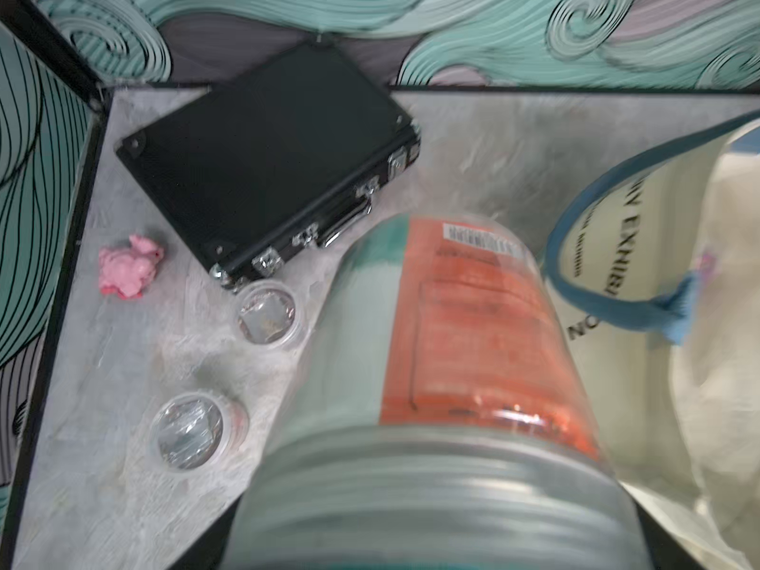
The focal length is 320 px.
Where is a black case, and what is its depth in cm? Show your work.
Pixel: (273, 163)
Endpoints: (170, 222), (392, 99)
Apparent size = sqrt((392 - 170)^2 + (222 - 99)^2) = 254 px
Actual size: about 28.4 cm
Distance = focal length * actual size / apparent size = 320 * 28.4 / 254 = 35.8 cm
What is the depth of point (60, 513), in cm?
30.9
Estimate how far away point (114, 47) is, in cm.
43.6
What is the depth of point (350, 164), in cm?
37.4
